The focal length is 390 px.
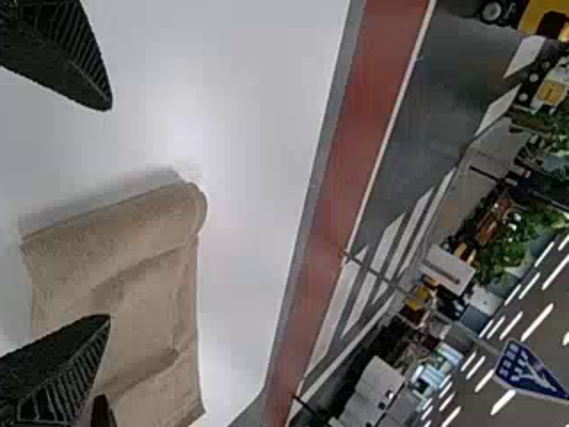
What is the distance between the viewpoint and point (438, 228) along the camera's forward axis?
6.787 meters

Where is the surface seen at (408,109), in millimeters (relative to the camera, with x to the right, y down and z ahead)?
(1006, -852, 3186)

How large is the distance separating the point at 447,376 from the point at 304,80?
941.0 cm

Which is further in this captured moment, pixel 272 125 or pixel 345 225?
pixel 345 225

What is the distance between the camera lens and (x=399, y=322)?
8028 mm

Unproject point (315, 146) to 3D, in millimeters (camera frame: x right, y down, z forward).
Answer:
(46, -100, 581)

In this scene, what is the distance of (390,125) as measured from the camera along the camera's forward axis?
307.4 centimetres

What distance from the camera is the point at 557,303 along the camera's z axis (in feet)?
21.384

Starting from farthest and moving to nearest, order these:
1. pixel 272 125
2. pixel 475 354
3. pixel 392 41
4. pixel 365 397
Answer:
1. pixel 475 354
2. pixel 365 397
3. pixel 392 41
4. pixel 272 125

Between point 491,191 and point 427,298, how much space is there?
11.797 ft

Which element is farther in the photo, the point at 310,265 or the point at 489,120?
the point at 489,120

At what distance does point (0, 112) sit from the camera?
0.234 m

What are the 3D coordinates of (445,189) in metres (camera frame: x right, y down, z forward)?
(2.388, -0.359, 5.833)

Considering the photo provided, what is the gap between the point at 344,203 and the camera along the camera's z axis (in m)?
3.126

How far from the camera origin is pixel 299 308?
11.827 feet

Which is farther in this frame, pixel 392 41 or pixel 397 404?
pixel 397 404

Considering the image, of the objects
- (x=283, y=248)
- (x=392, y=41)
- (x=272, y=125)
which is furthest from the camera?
(x=392, y=41)

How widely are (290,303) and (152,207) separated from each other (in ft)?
10.139

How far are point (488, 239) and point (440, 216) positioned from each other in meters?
3.138

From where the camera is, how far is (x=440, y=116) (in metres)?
3.950

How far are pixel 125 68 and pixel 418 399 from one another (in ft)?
29.591

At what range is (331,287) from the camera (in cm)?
402.0

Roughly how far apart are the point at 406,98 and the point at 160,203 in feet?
9.954
